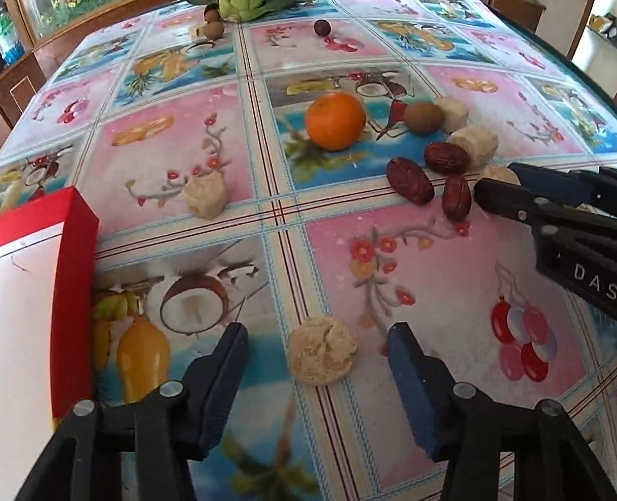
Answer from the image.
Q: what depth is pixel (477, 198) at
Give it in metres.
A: That's 0.149 metres.
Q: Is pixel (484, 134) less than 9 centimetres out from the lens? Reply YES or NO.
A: NO
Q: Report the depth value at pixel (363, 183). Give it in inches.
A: Estimated at 6.3 inches.
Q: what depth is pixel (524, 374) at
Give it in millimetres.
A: 104 millimetres or so.
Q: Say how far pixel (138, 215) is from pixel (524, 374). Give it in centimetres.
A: That's roughly 20.8 centimetres.
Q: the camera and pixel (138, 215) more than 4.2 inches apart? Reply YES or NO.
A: YES
